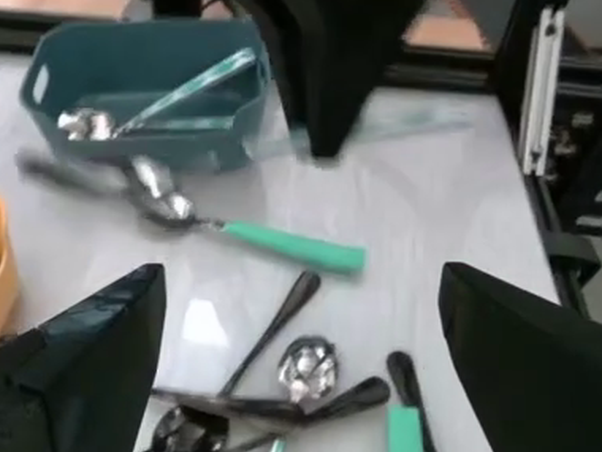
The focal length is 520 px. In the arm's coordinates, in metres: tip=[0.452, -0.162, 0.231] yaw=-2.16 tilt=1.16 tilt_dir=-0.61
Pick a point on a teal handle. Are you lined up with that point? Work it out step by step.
Teal handle: at (338, 259)
Where the gripper would land if lowered vertically: below the image
Offset right in the image ~ 0.065 m
Offset up in the image ~ 0.184 m
Image right, in the arm's axes = (cos(yaw), sin(yaw)) = (cos(-2.16), sin(-2.16)) = (-0.556, -0.831)
Image up, in the arm's axes = (-sin(yaw), cos(yaw)) = (0.831, -0.556)
Move = offset right * image right + offset up * image up = 0.065 * (-0.556, -0.831) + 0.184 * (0.831, -0.556) = (0.117, -0.156) m
Target = tip + move = (0.452, -0.162) + (0.117, -0.156) = (0.569, -0.318) m
Distance to move = sqrt(0.117**2 + (-0.156)**2) = 0.195 m
Lined up (within 0.02 m)? 0.195 >= 0.02, so no
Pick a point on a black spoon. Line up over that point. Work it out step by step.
Black spoon: at (398, 359)
Where the gripper would land if lowered vertically: below the image
Offset right in the image ~ 0.096 m
Offset up in the image ~ 0.108 m
Image right, in the arm's axes = (cos(yaw), sin(yaw)) = (cos(-2.16), sin(-2.16)) = (-0.556, -0.831)
Image up, in the arm's axes = (-sin(yaw), cos(yaw)) = (0.831, -0.556)
Move = offset right * image right + offset up * image up = 0.096 * (-0.556, -0.831) + 0.108 * (0.831, -0.556) = (0.036, -0.140) m
Target = tip + move = (0.452, -0.162) + (0.036, -0.140) = (0.488, -0.302) m
Distance to move = sqrt(0.036**2 + (-0.140)**2) = 0.145 m
Lined up already (within 0.02 m)? 0.145 >= 0.02, so no
